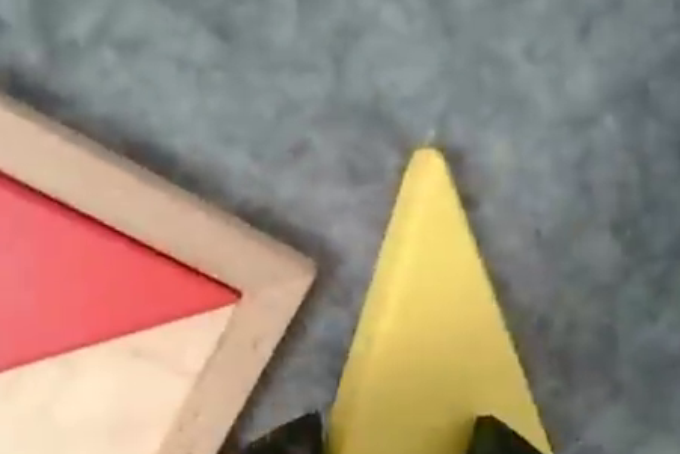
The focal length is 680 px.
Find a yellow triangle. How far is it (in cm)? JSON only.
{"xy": [431, 362], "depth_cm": 12.2}
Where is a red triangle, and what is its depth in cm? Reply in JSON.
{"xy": [9, 279], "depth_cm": 11.0}
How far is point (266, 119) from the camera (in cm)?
11.4
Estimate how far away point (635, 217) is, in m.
0.12
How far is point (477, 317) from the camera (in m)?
0.12
